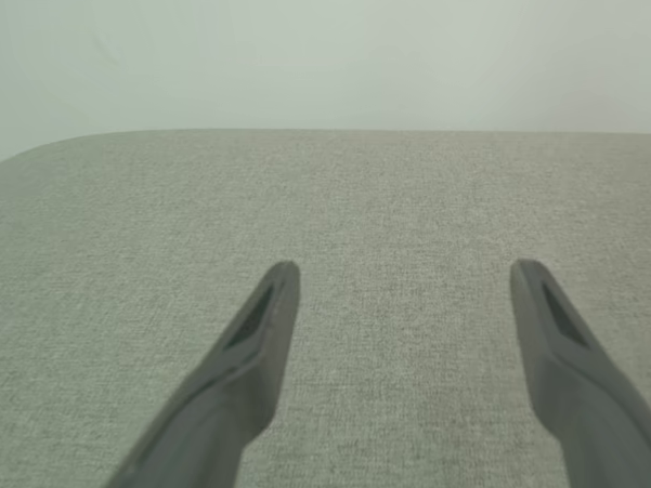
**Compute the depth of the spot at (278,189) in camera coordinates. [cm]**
32.8 cm

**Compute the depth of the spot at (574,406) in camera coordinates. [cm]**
7.5 cm

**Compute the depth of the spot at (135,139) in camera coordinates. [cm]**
44.2 cm

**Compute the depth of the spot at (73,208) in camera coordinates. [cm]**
34.0 cm

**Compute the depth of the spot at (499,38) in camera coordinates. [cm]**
52.3 cm

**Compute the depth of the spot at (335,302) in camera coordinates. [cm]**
23.6 cm

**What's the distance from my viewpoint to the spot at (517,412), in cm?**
18.1 cm

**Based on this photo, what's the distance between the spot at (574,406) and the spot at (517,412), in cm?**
11.7 cm

